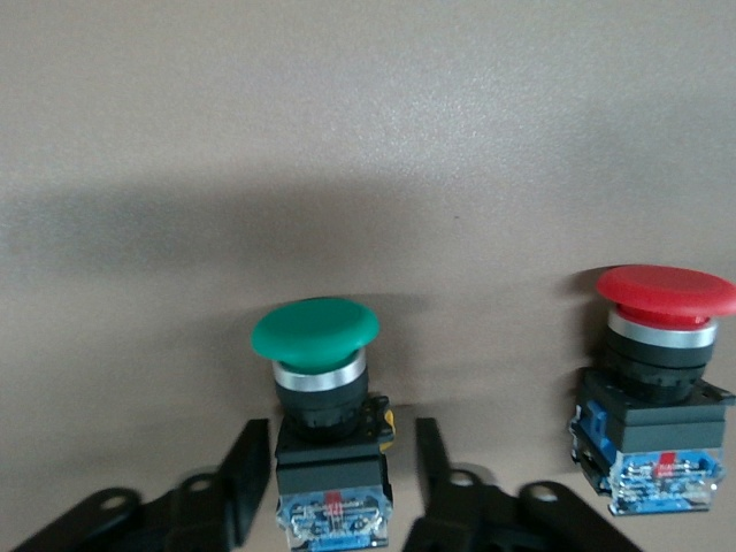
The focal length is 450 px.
**Question:** what depth is the green-capped push button at (316, 334) at
**Answer:** 12.7 centimeters

**Question:** Give me the depth of the red-capped push button at (666, 293).
**Answer:** 12.7 centimeters

**Question:** Depth to pixel (507, 258), please.
**Answer:** 14.6 centimeters

